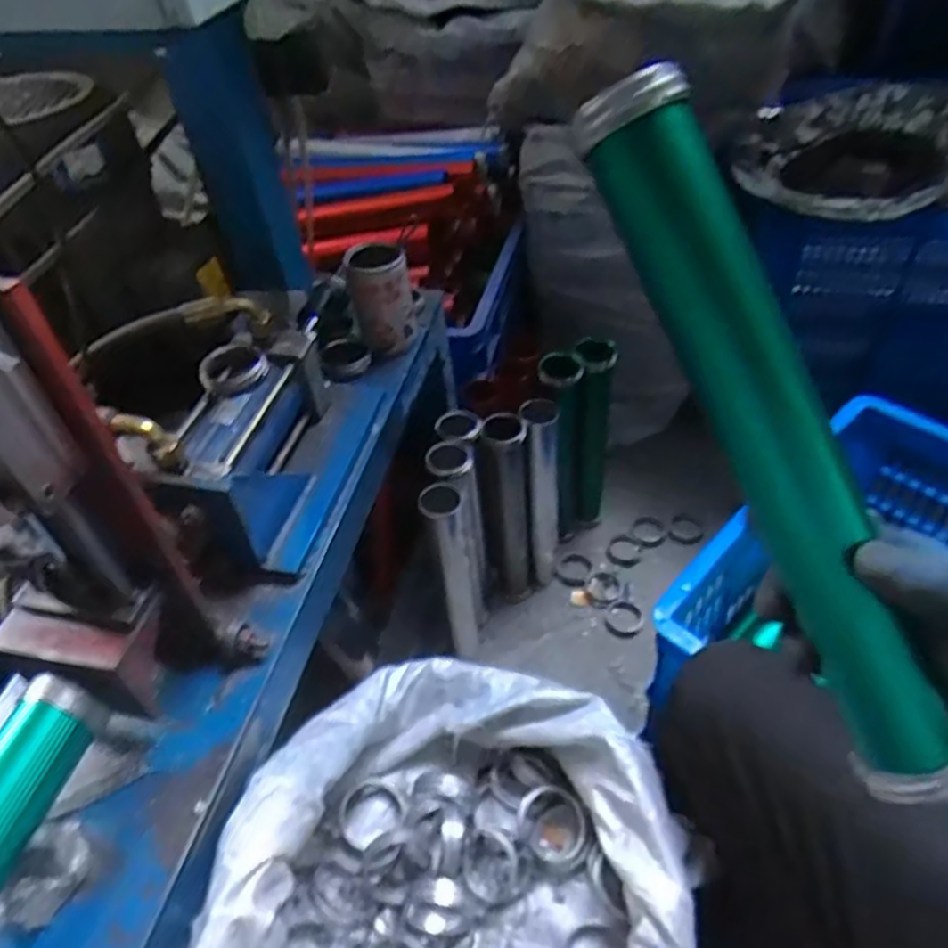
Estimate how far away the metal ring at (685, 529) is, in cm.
121.7
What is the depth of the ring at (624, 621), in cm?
110.9
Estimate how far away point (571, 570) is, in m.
1.170
